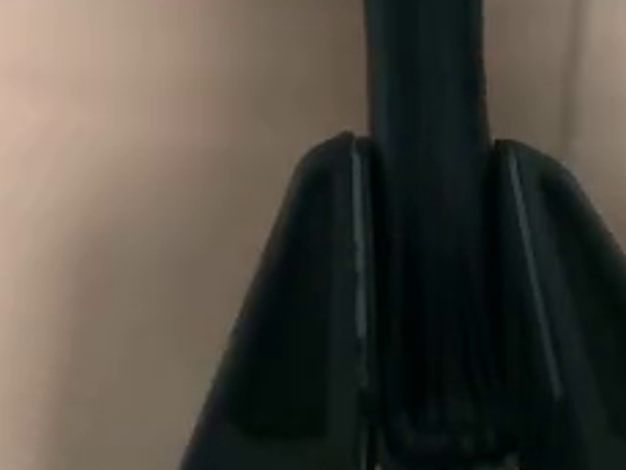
Looking through the camera, pixel column 105, row 72 is about 17 centimeters away.
The camera sees pixel column 1, row 269 at a depth of 16 centimeters.
Of pixel column 159, row 47 and pixel column 17, row 411, the one sitting further away is pixel column 159, row 47.
In camera coordinates, pixel column 608, row 36 has a depth of 17 centimeters.
The z-distance from the camera to pixel column 230, row 121 is 17 centimeters.
